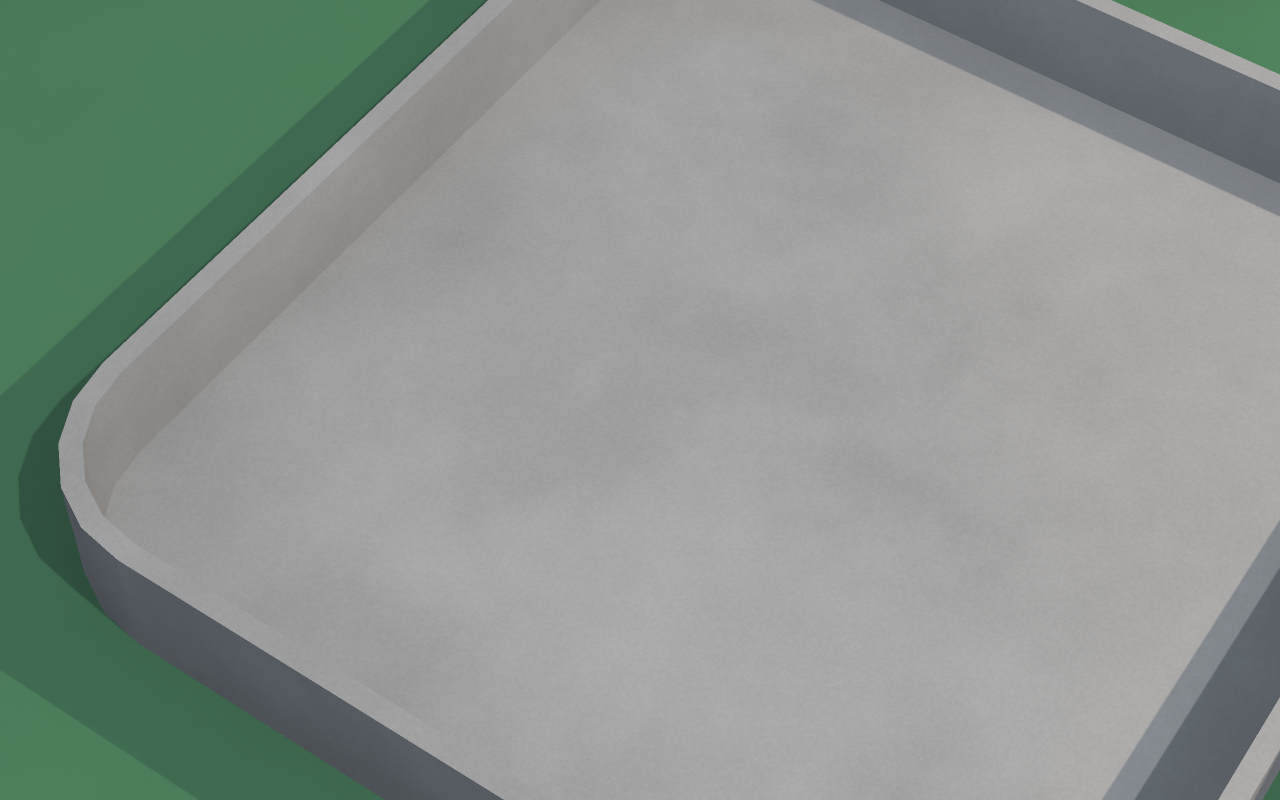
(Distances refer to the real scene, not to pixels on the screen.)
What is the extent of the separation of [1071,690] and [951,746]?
2.8 cm

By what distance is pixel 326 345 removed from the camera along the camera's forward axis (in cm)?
54.1

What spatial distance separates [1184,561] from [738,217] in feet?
0.429

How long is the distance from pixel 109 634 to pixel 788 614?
137mm

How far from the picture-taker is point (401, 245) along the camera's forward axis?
1.837 feet

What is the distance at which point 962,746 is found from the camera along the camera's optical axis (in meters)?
0.481

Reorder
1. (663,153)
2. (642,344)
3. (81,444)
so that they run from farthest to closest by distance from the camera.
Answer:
(663,153) → (642,344) → (81,444)

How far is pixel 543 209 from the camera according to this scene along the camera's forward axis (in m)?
0.568

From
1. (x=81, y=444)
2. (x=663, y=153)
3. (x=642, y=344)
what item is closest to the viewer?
(x=81, y=444)

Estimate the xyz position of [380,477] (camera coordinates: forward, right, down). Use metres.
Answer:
(0.519, -0.055, 0.016)

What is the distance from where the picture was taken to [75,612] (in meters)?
0.500

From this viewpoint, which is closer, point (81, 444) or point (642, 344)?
point (81, 444)

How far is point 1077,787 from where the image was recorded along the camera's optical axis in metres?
0.476

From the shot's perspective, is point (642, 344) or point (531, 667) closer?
point (531, 667)

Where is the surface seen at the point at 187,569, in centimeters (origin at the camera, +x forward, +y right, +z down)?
(50.4, -9.2, 3.5)

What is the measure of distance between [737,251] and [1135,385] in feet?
0.308

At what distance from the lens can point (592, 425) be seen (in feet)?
1.735

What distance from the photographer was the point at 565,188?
0.572m

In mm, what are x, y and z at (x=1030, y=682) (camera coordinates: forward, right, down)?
(491, 78, 56)

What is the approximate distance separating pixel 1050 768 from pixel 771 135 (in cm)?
17.7

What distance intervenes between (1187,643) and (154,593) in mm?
205

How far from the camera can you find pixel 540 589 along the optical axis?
50.2 centimetres
